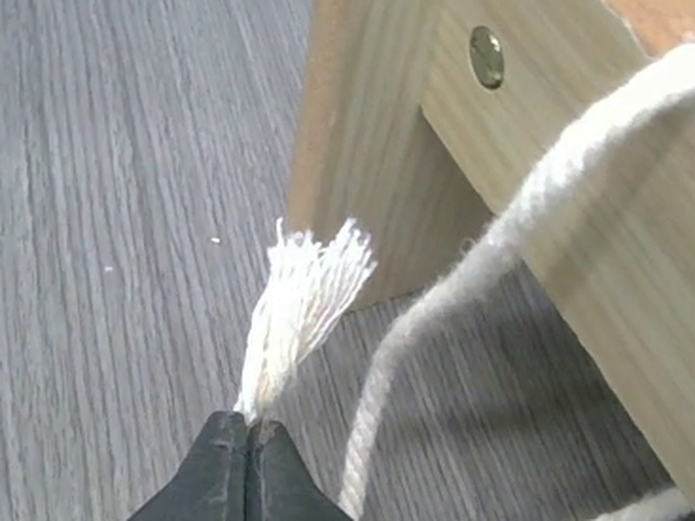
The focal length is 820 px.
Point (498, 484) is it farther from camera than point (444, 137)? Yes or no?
yes

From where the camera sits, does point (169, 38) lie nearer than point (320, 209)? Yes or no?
no

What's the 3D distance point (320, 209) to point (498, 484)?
approx. 0.079 metres

